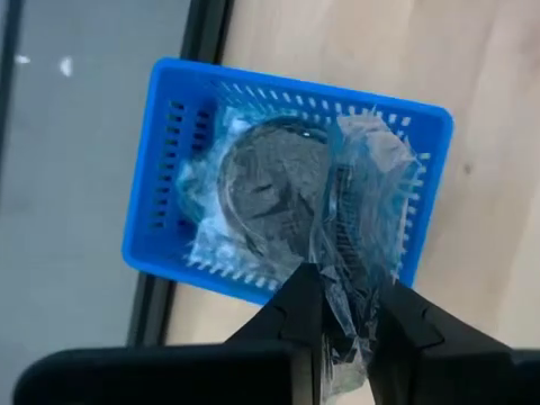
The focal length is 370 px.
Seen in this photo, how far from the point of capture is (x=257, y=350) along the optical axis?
36 millimetres

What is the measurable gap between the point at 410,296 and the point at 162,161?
0.162 m

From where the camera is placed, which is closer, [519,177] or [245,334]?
[245,334]

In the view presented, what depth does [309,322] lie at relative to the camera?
6.6cm

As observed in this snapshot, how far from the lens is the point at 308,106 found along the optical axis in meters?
0.187

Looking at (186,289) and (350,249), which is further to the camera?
(186,289)

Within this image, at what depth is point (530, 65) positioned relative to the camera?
19.2 centimetres

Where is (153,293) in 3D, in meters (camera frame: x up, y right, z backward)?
(-0.064, -0.081, -0.262)

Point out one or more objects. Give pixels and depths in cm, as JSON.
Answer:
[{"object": "blue tray", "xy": [165, 170], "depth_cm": 20.8}]

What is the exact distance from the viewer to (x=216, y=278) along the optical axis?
19.3 cm

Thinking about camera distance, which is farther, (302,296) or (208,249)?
(208,249)

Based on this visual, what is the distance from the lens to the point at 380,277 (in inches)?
3.37

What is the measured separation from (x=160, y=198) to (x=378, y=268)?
14.9 centimetres

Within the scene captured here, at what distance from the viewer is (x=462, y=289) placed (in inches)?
8.16

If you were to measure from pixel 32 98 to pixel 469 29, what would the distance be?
66.9 cm

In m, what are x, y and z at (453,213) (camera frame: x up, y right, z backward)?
(-0.006, 0.109, -0.206)

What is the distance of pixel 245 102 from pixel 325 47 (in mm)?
63

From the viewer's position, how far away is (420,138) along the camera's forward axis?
16.8cm
